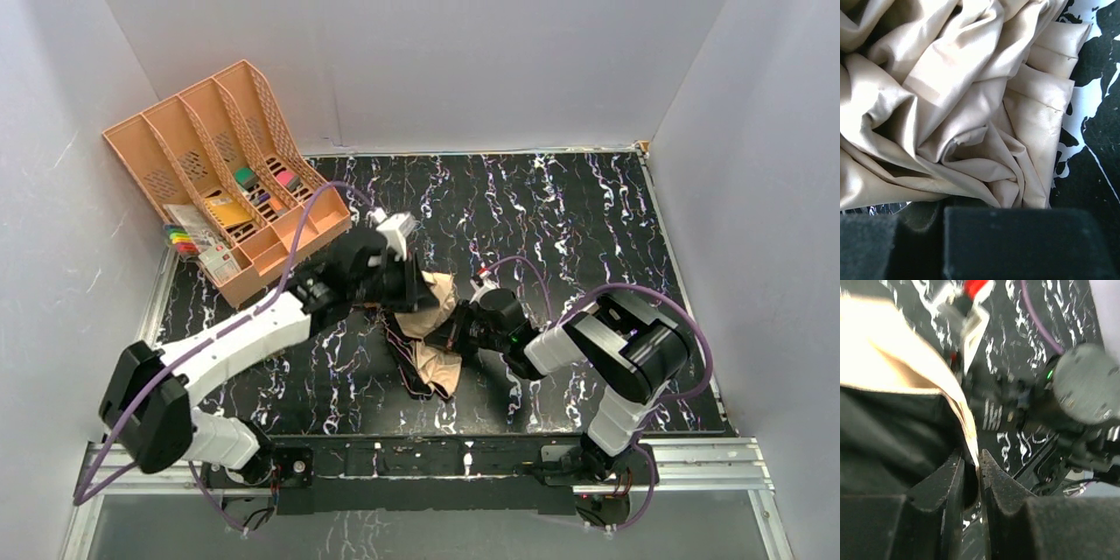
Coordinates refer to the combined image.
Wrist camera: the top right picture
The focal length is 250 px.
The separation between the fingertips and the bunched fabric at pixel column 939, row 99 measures 8.3 cm.
